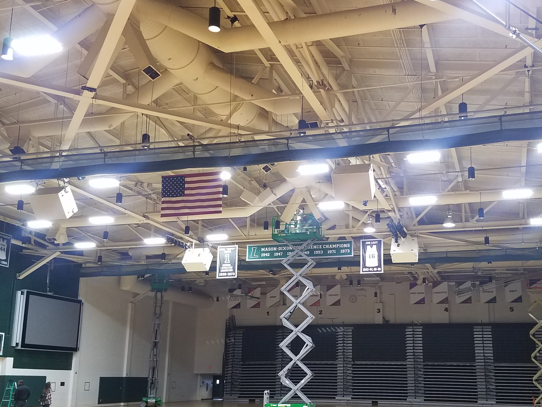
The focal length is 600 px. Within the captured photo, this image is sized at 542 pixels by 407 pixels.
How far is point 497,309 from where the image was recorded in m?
34.3

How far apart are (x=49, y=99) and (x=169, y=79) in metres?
4.16

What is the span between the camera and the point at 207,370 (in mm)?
39443

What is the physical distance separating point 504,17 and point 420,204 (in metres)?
8.86

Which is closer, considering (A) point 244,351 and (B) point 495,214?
(B) point 495,214

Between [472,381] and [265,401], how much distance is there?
596 inches

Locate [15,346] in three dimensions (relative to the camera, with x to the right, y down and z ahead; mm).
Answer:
(-11050, 6222, 26719)

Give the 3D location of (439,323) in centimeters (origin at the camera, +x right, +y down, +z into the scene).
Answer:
(999, 712, 3487)

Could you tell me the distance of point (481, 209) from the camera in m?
21.0

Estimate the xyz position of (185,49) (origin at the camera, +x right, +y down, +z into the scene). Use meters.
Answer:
(-1.63, -2.95, 12.08)

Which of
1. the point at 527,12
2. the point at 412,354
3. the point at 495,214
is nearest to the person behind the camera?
the point at 527,12

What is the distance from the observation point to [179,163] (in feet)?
47.9

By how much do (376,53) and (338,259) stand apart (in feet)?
51.3

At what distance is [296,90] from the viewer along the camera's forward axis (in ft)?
48.2

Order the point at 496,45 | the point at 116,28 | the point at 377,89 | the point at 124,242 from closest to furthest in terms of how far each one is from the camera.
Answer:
1. the point at 116,28
2. the point at 496,45
3. the point at 377,89
4. the point at 124,242

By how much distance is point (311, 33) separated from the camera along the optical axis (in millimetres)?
10494

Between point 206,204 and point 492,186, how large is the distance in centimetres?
1013

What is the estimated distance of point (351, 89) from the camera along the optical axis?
44.1ft

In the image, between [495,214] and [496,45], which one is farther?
[495,214]

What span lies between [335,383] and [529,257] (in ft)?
52.8

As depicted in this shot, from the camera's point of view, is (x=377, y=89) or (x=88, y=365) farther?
(x=88, y=365)

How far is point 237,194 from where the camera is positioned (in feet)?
72.0

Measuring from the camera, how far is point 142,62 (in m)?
12.5
